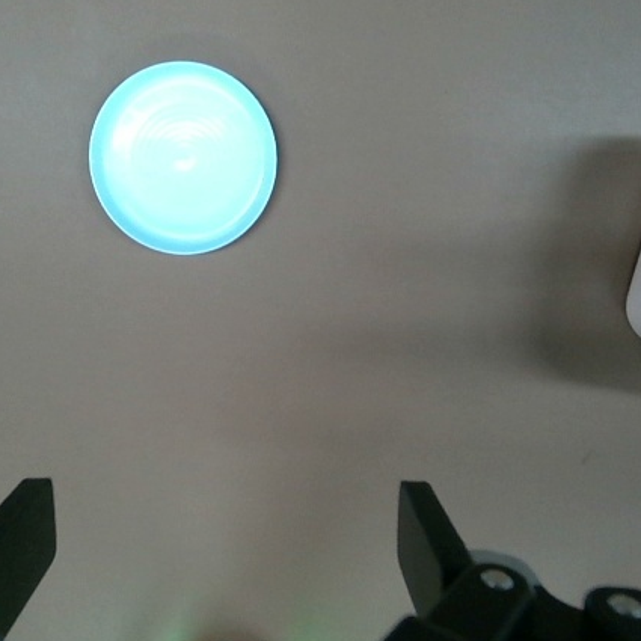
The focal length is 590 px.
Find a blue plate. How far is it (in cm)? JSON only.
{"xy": [183, 159], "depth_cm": 58.0}
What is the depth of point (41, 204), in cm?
60.2
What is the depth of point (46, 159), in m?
0.592
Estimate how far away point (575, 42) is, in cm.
55.3
